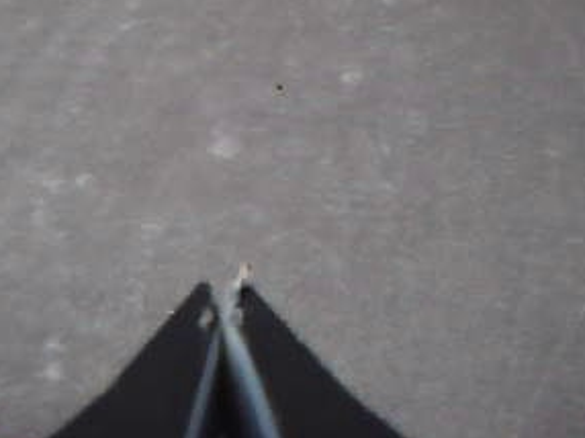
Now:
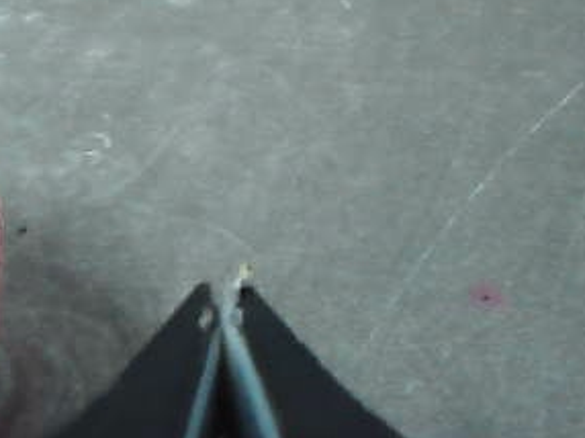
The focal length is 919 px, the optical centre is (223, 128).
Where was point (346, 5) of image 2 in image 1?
[385, 150]
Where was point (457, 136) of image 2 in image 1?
[509, 326]
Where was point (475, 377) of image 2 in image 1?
out of view
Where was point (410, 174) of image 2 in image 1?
[469, 379]
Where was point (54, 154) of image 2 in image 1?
hidden
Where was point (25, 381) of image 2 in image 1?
out of view
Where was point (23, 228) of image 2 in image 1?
out of view
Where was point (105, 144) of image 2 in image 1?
hidden
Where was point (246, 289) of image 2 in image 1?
on the gripper
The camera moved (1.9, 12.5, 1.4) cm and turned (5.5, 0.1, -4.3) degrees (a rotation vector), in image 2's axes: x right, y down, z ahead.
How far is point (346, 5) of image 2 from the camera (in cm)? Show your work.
In image 1: (385, 150)
Lens distortion: small
With the camera's turn undone = (385, 150) rotated by (-5.5, -0.1, 4.3) degrees = (379, 251)
Shift in y = 251 - 5 = 246 px
Pixels from centre = 251 - 128 = 123 px
Depth = (focal length * move down - pixels from centre * move ahead) / shift = (919 * 12.5 - 123 * 1.4) / 246 = (11487.5 - 172.2) / 246 = 11315.3 / 246 = 46.0 cm
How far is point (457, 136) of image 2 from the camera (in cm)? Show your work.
In image 1: (509, 326)
Lens distortion: small
With the camera's turn undone = (509, 326) rotated by (-5.5, -0.1, 4.3) degrees = (496, 442)
Shift in y = 442 - 136 = 306 px
Pixels from centre = 442 - 128 = 314 px
Depth = (focal length * move down - pixels from centre * move ahead) / shift = (919 * 12.5 - 314 * 1.4) / 306 = (11487.5 - 439.6) / 306 = 11047.9 / 306 = 36.1 cm
